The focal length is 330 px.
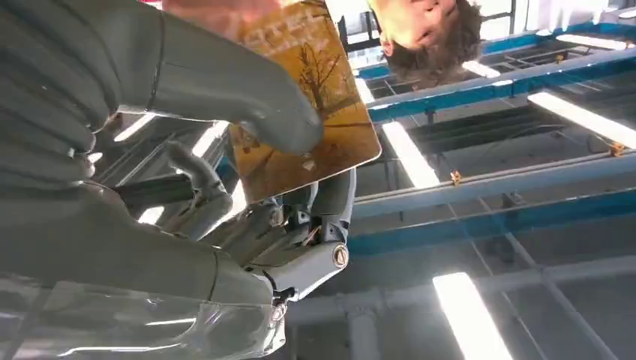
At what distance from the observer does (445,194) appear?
251.5 centimetres

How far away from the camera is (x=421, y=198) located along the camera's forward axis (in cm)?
256.0

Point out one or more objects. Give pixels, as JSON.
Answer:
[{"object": "yellow card", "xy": [341, 106]}]
